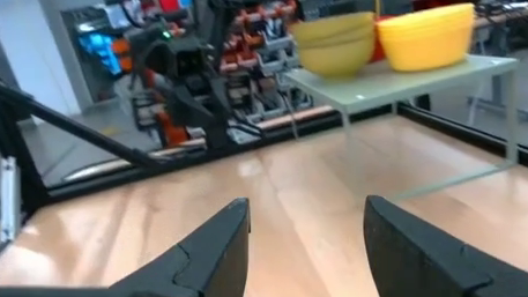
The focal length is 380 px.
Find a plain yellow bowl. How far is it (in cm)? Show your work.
Location: (320, 29)
Edge pixels: (294, 36), (373, 16)
Size in the image = sqrt((373 - 294)^2 + (36 - 16)^2) = 81 px
Real size ≈ 10.6 cm
Distance from the camera = focal length * real size / size in the image = 380 * 10.6 / 81 = 49.7 cm
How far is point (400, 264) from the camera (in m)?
0.08
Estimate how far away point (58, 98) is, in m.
4.69
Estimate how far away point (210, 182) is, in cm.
64.7
